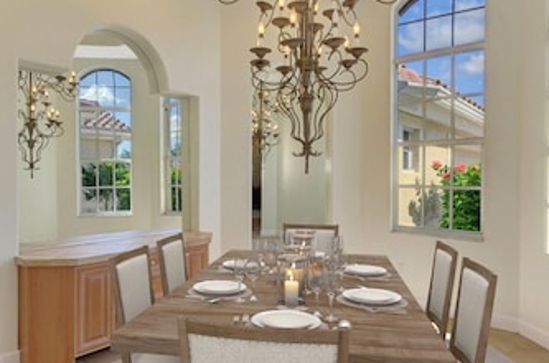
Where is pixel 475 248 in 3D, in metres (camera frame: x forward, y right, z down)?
(4.17, 1.81, 0.60)

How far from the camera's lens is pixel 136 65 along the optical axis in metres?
6.73

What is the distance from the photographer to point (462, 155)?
14.4 feet

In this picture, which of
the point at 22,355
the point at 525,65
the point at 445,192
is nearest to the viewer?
the point at 22,355

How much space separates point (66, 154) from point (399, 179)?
15.5ft

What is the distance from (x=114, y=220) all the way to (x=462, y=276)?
18.0ft

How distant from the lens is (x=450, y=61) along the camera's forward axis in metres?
4.41

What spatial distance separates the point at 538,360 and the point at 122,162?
18.4ft

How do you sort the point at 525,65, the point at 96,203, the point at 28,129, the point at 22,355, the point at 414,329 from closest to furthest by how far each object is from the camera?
the point at 414,329 < the point at 22,355 < the point at 525,65 < the point at 28,129 < the point at 96,203

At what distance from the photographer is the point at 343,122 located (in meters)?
4.82

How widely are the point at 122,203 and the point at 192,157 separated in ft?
9.21

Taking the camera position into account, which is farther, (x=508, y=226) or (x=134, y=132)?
(x=134, y=132)

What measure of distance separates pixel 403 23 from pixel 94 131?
458cm

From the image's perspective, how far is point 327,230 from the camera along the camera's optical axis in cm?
356

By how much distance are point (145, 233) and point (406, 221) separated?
2.61 m

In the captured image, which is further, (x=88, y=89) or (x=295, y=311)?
(x=88, y=89)

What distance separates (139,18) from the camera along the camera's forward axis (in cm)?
384

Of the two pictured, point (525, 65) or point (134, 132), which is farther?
point (134, 132)

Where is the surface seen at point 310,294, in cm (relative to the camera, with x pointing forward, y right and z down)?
(225, 17, 55)

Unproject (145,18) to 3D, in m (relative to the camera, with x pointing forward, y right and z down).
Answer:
(3.89, -1.12, -1.41)

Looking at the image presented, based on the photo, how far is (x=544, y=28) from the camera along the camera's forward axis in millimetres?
3621

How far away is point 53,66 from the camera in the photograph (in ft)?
10.7

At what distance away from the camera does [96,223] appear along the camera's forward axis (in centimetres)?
660
